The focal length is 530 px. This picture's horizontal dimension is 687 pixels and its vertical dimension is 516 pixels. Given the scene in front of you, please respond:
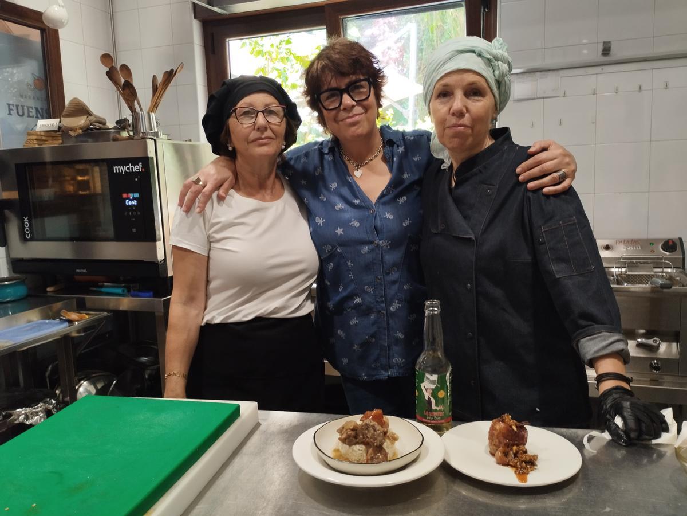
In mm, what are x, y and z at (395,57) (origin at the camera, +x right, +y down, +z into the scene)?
(270, -1042, 2773)

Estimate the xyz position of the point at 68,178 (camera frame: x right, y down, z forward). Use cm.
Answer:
(-115, -33, 223)

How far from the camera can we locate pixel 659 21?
2234mm

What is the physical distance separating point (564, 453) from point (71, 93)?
8.94 feet

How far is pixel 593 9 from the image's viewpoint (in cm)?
230

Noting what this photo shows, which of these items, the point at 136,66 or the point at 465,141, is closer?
the point at 465,141

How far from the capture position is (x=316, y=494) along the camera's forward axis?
781 millimetres

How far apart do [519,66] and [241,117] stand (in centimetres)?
156

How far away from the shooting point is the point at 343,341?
143cm

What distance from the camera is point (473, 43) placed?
116 cm

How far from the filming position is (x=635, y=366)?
79.7 inches

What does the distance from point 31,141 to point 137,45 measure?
2.97 feet

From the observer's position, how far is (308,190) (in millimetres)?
1485

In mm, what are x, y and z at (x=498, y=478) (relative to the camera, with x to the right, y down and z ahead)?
(224, 318, 770)

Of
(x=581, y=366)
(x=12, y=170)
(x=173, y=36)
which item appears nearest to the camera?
(x=581, y=366)

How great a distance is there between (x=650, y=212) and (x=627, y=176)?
19cm

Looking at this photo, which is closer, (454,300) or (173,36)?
(454,300)

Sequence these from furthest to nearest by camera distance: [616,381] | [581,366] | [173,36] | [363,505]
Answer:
[173,36] → [581,366] → [616,381] → [363,505]

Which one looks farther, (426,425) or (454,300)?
(454,300)

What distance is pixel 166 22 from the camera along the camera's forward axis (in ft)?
9.29

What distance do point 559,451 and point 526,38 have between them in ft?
6.81

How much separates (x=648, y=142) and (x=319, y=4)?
1.70 meters

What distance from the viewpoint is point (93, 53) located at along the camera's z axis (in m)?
2.79
